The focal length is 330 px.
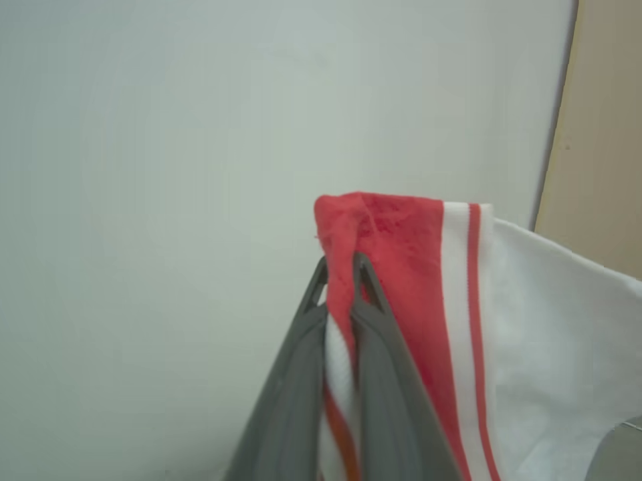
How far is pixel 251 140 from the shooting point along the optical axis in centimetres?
44.1

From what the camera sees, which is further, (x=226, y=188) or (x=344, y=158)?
(x=344, y=158)

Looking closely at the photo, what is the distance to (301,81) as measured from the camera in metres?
0.46

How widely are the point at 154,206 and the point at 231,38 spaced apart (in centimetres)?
23.0

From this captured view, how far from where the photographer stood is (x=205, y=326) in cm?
46.5

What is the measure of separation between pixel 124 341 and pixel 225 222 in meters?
0.20

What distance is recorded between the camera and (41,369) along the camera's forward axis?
0.38 meters

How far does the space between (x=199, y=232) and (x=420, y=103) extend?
0.42 metres

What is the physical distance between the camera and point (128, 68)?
1.206ft

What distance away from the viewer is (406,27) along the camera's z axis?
520 millimetres

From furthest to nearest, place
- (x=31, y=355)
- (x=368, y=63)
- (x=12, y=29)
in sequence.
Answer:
1. (x=368, y=63)
2. (x=31, y=355)
3. (x=12, y=29)

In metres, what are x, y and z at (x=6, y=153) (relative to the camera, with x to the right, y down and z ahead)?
(-0.326, -0.090, 0.338)

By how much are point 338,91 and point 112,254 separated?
1.236 feet

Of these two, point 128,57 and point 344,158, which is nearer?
point 128,57

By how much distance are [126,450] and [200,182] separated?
39.1cm

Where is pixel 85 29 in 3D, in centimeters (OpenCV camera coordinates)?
(-24.9, -22.4, 34.6)

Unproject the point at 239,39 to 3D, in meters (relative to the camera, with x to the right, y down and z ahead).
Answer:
(-0.101, -0.253, 0.414)

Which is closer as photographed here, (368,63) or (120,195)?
(120,195)

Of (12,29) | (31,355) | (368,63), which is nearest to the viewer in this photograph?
(12,29)

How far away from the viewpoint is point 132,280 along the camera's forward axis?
410 mm

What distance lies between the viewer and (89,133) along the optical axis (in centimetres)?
36.5

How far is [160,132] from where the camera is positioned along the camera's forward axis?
15.48 inches

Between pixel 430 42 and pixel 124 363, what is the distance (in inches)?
26.80
